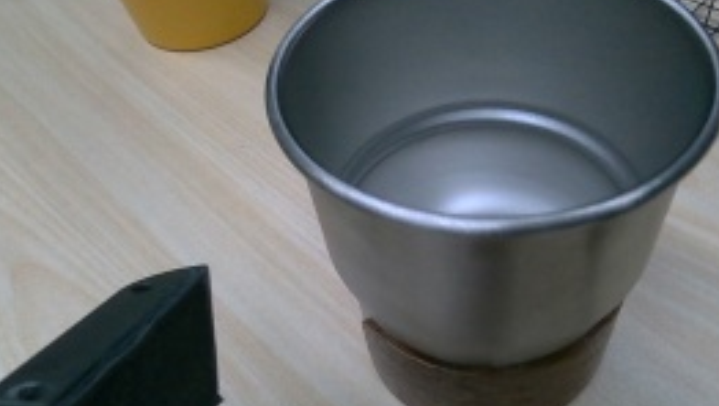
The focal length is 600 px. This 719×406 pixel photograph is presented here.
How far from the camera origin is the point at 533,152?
142 mm

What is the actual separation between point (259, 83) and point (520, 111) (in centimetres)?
13.6

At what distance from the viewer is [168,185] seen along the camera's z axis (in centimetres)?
21.9

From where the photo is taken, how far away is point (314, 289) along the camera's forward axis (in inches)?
7.05

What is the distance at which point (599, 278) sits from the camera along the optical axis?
3.82 inches

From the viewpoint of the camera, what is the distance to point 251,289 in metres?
0.183

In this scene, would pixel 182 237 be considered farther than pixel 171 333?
Yes

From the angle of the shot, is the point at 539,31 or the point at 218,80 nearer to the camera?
the point at 539,31

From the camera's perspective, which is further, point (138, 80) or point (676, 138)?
point (138, 80)

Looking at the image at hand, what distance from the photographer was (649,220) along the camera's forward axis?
3.49 inches

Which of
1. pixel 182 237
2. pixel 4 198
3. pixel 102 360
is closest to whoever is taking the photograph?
pixel 102 360

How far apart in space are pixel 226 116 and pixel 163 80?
41 mm

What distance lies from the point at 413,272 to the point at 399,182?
53 millimetres

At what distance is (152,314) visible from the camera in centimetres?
7.8

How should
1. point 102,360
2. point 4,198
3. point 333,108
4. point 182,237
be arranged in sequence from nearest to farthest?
point 102,360 → point 333,108 → point 182,237 → point 4,198

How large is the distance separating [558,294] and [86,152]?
198 millimetres

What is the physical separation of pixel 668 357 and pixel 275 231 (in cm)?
12.3

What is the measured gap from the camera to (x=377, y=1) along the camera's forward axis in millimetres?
130

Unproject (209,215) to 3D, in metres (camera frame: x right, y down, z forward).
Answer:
(-0.049, 0.005, 0.206)

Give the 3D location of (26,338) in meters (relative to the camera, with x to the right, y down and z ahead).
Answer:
(-0.097, 0.040, 0.182)

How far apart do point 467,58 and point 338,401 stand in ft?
0.302

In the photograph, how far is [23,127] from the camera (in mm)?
254

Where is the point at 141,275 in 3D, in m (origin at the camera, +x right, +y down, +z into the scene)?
(-0.068, 0.023, 0.193)
